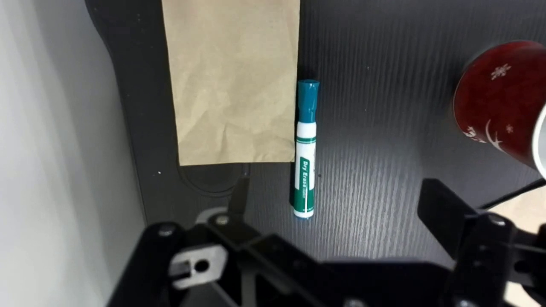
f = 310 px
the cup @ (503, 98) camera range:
22.6 cm.
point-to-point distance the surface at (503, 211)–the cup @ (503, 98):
15.8 cm.
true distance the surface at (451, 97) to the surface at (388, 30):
8.4 cm.
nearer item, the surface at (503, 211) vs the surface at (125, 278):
The surface at (125, 278).
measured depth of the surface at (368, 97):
27.9 cm.
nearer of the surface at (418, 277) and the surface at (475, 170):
The surface at (418, 277).
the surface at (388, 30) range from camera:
25.9 cm.
